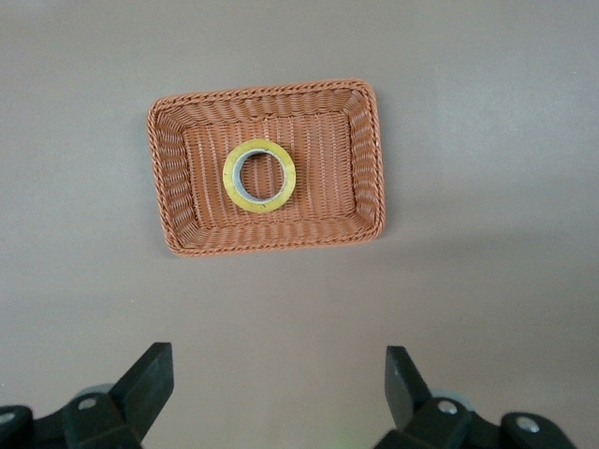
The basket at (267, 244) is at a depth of 0.57m.
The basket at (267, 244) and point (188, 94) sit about 0.25m from each other.
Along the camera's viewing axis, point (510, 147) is 0.60m out.
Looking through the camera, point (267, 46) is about 0.58m away.
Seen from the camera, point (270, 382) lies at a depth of 0.66m.
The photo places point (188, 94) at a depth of 0.53m.
